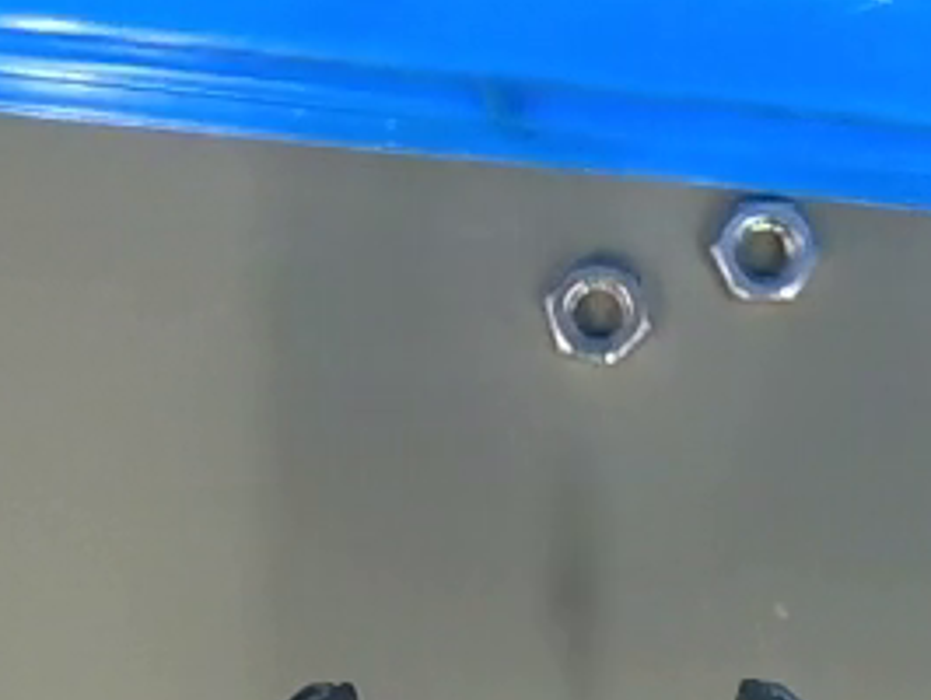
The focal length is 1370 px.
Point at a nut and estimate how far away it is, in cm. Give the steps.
Location: (768, 243)
Endpoints: (742, 205), (789, 299)
Apparent size = sqrt((789 - 742)^2 + (299 - 205)^2) = 105 px
Physical size: about 1.4 cm
Distance = focal length * physical size / apparent size = 1370 * 1.4 / 105 = 18.3 cm
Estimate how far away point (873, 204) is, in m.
0.187
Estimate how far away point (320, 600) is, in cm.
19.8
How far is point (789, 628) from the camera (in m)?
0.196
